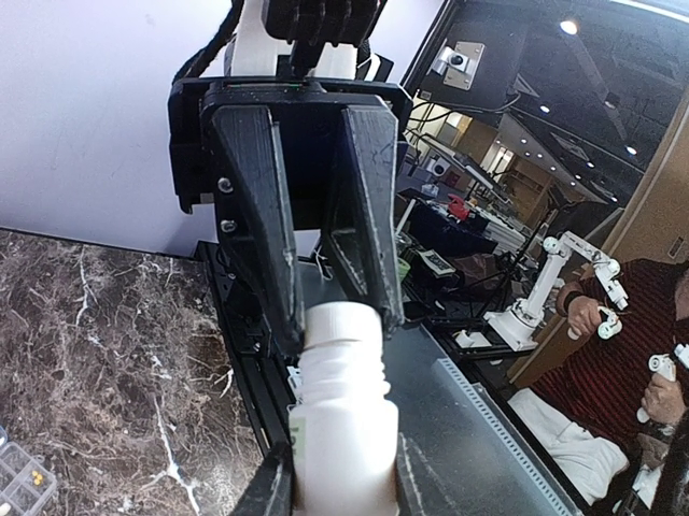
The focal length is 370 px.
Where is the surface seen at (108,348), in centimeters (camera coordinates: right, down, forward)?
(-29.7, 11.6, 41.1)

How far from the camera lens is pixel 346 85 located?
142 mm

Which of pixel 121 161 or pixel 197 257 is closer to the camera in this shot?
pixel 121 161

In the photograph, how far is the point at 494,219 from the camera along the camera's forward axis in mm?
4031

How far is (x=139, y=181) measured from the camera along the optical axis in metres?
0.61

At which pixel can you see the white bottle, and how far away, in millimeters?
(342, 399), 83 millimeters

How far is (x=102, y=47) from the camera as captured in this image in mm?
447

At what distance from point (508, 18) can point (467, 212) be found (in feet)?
11.46

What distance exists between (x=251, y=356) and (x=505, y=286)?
3.69 meters

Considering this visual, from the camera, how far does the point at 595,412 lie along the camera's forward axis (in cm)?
73.5

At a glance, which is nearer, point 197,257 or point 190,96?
point 190,96

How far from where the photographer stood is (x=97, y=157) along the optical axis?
0.55 metres

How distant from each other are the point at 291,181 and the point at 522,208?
16.685ft

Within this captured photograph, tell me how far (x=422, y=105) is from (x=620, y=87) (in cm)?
379.6

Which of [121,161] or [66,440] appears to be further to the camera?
[121,161]

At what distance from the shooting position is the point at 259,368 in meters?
0.52

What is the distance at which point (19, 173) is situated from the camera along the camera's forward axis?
1.584 feet

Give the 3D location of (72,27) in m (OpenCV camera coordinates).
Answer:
(-0.420, -0.371, 0.402)
